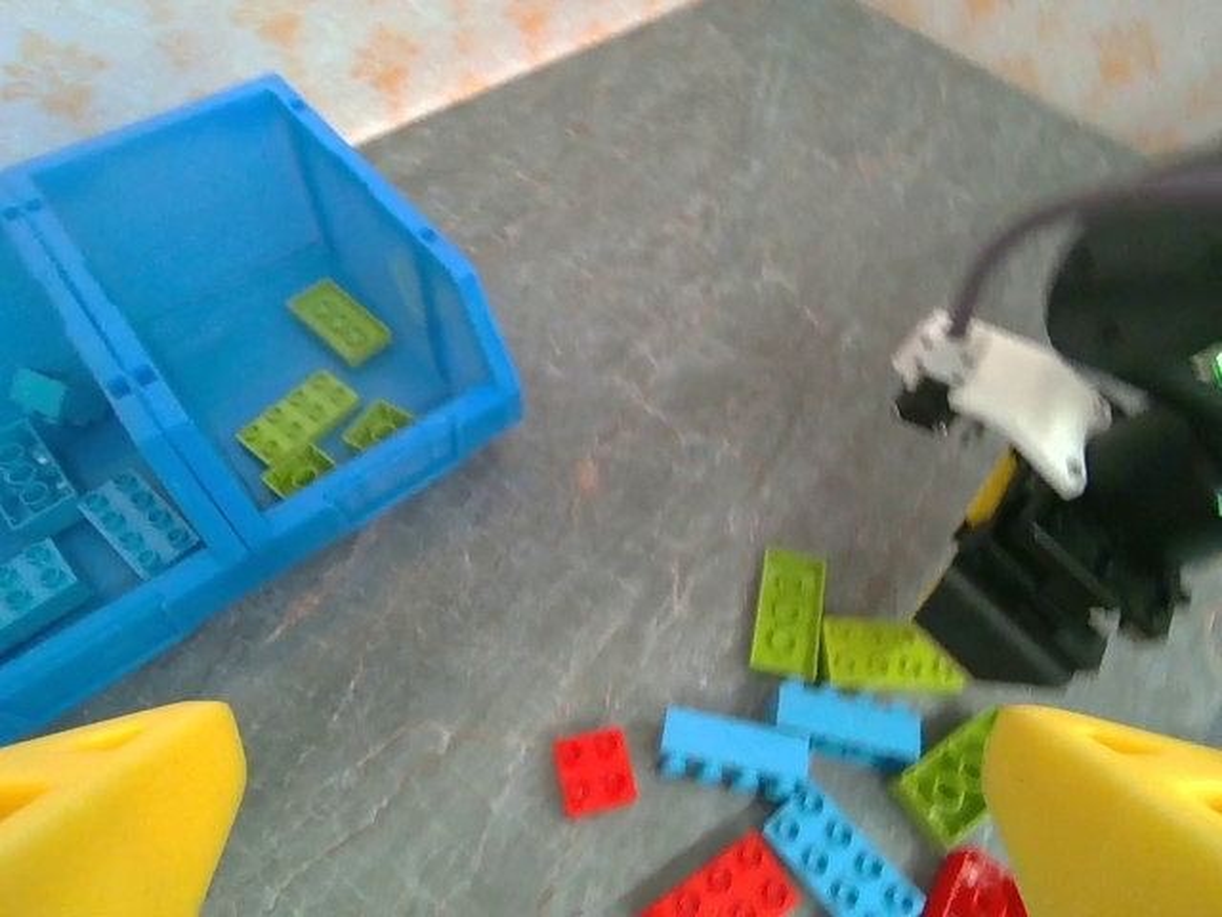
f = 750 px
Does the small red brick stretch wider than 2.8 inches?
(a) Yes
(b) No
b
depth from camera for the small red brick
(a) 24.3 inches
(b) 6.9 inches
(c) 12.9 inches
c
